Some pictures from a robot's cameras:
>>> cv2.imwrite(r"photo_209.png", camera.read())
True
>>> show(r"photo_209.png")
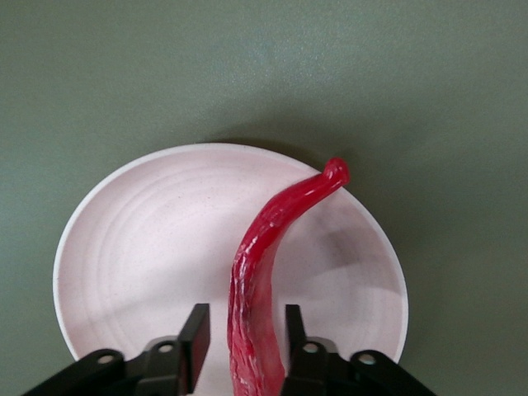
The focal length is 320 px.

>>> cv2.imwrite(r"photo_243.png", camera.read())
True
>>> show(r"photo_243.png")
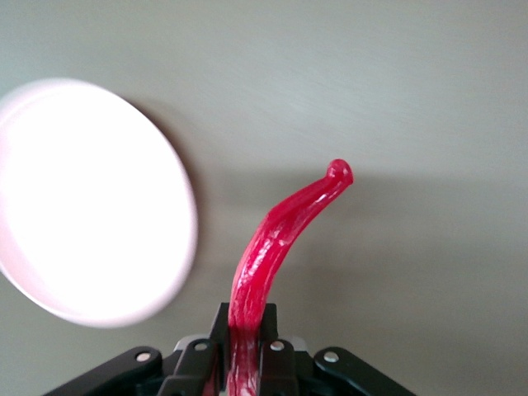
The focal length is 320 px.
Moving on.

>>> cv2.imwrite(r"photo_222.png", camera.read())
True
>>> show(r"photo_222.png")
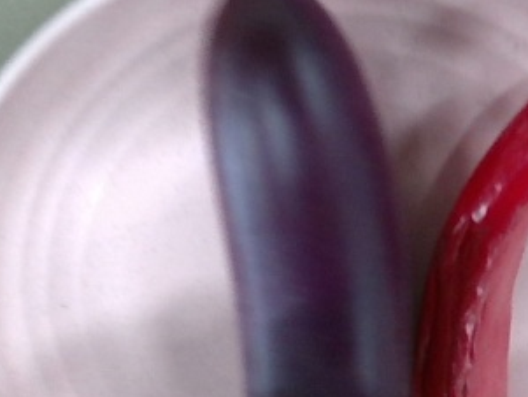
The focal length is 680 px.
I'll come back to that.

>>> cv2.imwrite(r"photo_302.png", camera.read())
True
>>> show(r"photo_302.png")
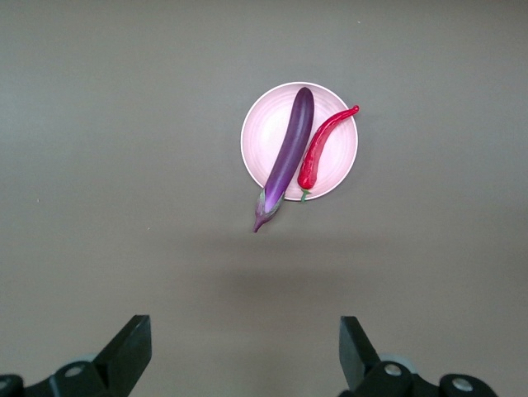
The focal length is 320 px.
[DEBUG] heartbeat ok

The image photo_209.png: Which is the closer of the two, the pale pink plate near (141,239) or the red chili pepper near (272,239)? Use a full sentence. Checking the pale pink plate near (141,239) against the red chili pepper near (272,239), the one with less depth is the red chili pepper.
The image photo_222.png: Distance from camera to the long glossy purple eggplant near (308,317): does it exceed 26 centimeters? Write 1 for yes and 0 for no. 0
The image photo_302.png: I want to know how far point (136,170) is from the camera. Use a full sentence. Point (136,170) sits 58.5 centimeters from the camera.
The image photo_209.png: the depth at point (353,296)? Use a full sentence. Along the camera's viewing axis, point (353,296) is 18.7 centimeters out.
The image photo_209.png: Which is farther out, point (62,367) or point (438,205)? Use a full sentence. Between point (62,367) and point (438,205), the one lying at greater depth is point (62,367).
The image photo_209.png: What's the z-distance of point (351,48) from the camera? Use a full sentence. Relative to the camera, point (351,48) sits at a depth of 15.4 centimeters.
